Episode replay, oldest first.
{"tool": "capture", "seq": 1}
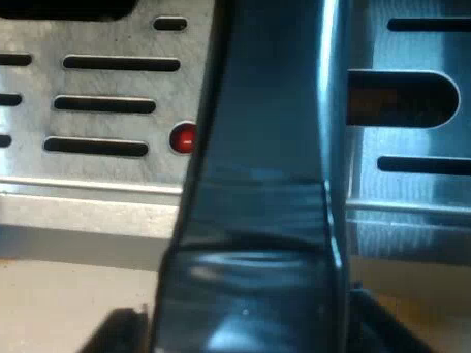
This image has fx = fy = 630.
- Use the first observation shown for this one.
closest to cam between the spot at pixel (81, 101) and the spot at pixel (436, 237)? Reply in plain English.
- Between the spot at pixel (81, 101) and the spot at pixel (436, 237), the lens is nearest to the spot at pixel (436, 237).
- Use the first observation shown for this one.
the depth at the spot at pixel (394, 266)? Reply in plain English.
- From where the picture was taken, the spot at pixel (394, 266) is about 0.190 meters away.
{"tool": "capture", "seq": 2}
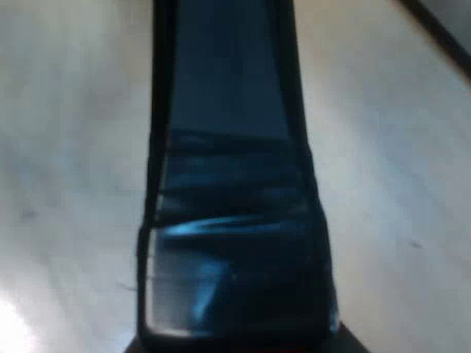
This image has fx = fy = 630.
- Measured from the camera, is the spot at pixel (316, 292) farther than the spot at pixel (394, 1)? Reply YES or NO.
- NO
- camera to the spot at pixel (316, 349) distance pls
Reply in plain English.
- The distance between the lens and the spot at pixel (316, 349) is 0.081 meters.
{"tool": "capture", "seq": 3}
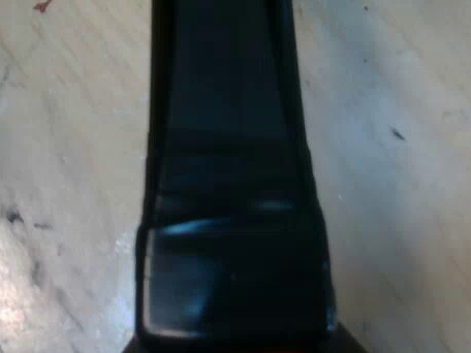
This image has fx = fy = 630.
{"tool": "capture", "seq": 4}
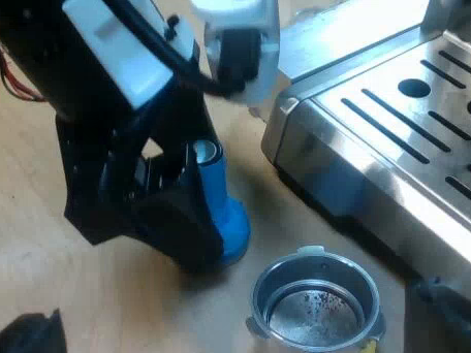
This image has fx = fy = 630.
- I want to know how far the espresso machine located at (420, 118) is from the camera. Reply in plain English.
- From the viewpoint of this photo, the espresso machine located at (420, 118) is 0.354 meters away.
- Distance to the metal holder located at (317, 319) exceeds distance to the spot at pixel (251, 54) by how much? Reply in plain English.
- Depth-wise, the metal holder located at (317, 319) exceeds the spot at pixel (251, 54) by 0.052 meters.
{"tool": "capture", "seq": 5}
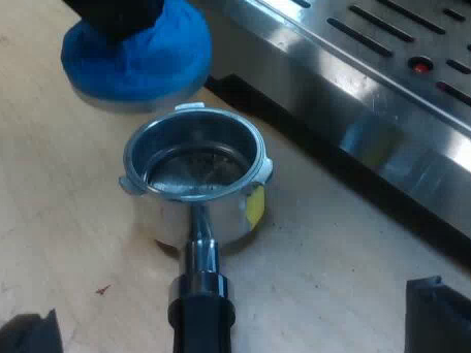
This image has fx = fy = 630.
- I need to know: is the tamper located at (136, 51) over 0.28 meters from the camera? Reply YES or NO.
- NO
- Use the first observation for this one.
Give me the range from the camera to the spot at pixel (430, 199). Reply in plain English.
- From where the picture was taken, the spot at pixel (430, 199) is about 0.184 meters away.
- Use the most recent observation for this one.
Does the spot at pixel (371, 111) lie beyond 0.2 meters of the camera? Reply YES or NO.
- YES
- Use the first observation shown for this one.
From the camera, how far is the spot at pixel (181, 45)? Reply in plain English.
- The depth of the spot at pixel (181, 45) is 0.218 meters.
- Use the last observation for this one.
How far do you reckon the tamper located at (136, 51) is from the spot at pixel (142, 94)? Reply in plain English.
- The tamper located at (136, 51) and the spot at pixel (142, 94) sit about 0.014 meters from each other.
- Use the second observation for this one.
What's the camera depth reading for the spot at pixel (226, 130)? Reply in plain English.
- The picture puts the spot at pixel (226, 130) at a depth of 0.085 meters.
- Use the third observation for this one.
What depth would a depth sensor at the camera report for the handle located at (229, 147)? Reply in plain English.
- The handle located at (229, 147) has a depth from the camera of 0.084 meters.
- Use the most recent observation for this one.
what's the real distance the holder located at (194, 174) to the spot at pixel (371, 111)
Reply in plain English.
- The vector from the holder located at (194, 174) to the spot at pixel (371, 111) has a length of 0.082 meters.
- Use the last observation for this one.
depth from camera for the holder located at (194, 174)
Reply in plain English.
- The picture puts the holder located at (194, 174) at a depth of 0.283 meters.
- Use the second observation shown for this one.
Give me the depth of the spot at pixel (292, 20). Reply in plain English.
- From the lens, the spot at pixel (292, 20) is about 0.309 meters away.
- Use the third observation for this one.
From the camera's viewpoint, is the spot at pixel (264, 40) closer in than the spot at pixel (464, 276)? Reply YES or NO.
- YES
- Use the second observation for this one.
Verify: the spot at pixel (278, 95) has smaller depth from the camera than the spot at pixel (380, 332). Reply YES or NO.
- YES
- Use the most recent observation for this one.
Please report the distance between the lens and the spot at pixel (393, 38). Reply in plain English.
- The spot at pixel (393, 38) sits 0.291 meters from the camera.
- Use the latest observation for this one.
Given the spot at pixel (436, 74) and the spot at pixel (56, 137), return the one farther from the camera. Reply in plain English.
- Between the spot at pixel (436, 74) and the spot at pixel (56, 137), the object deeper in the scene is the spot at pixel (56, 137).
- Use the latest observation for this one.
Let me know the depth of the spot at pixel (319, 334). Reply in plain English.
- The depth of the spot at pixel (319, 334) is 0.252 meters.
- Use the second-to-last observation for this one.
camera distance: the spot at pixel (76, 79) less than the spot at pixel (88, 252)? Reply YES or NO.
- YES
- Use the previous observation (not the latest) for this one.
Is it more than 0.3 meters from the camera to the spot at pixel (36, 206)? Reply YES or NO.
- YES
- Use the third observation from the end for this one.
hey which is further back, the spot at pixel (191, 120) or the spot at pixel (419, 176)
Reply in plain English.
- Of the spot at pixel (191, 120) and the spot at pixel (419, 176), the one sitting further away is the spot at pixel (419, 176).
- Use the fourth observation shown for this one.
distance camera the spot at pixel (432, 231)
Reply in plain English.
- The spot at pixel (432, 231) sits 0.303 meters from the camera.
